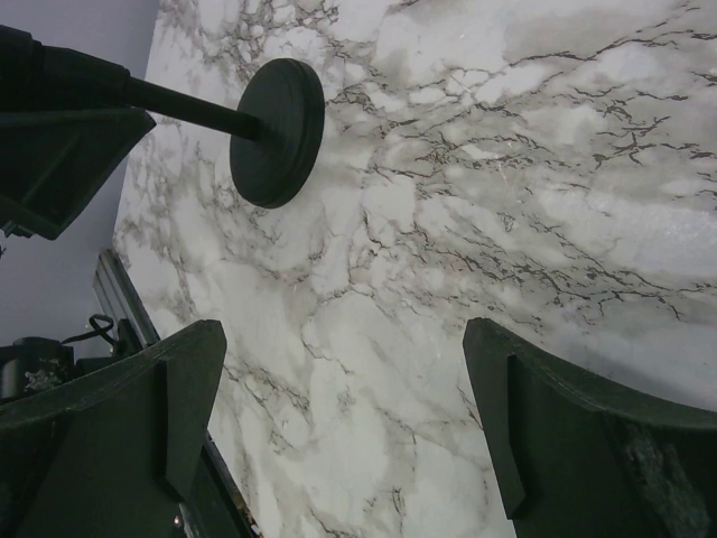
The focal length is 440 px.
What's the approach-axis offset to the black round-base stand at (272, 165) from the fingertips?
A. 177 mm
B. 102 mm
Answer: A. 177 mm
Checking alignment with the black round-base stand at (272, 165): does the arm go left or right?
A. left
B. right
Answer: A. left
